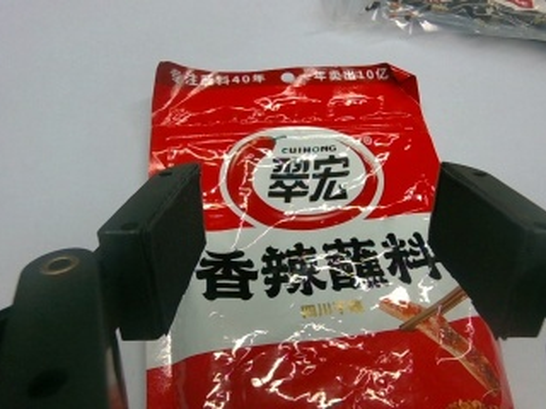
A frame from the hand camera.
How far back from the lens is the spot at [487, 316]? (Unit: centimetres)
Answer: ~8.5 cm
How far back from the lens is the red packet at pixel [309, 212]? (Unit: centimetres)
Answer: ~18.4 cm
How far back from the lens is the spot at [198, 97]? (Unit: centimetres)
Answer: ~21.1 cm
How far back from the lens is the spot at [360, 130]? (Unit: centimetres)
Answer: ~20.9 cm
How far back from the lens is the spot at [350, 149]? (Unit: centimetres)
Answer: ~20.4 cm
